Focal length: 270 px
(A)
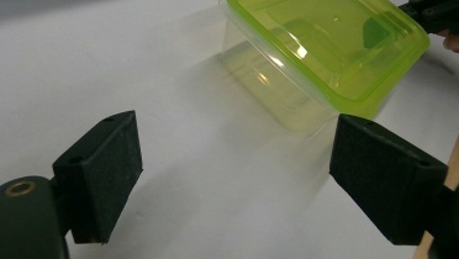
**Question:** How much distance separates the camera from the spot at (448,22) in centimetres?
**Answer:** about 23.3 centimeters

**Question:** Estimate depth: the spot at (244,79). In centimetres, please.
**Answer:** about 19.5 centimeters

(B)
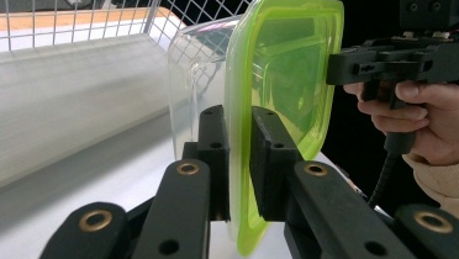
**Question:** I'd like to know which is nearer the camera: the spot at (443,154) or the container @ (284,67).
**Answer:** the container @ (284,67)

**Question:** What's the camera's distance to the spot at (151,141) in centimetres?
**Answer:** about 34.9 centimeters

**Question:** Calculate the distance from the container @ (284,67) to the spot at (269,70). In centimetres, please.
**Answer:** about 1.6 centimeters

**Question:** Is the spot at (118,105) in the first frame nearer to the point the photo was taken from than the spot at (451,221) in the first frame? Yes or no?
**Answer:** no

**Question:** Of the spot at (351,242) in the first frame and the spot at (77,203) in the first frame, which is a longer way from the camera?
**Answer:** the spot at (351,242) in the first frame

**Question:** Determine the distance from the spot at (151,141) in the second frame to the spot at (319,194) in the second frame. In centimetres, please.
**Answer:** about 30.9 centimeters

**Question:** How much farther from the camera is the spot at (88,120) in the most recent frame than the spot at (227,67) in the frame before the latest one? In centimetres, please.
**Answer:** 11.6 centimeters

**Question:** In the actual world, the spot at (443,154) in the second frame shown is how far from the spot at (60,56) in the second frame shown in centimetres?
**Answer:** about 46.8 centimeters

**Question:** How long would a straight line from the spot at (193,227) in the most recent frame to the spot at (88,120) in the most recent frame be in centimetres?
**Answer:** about 30.7 centimeters

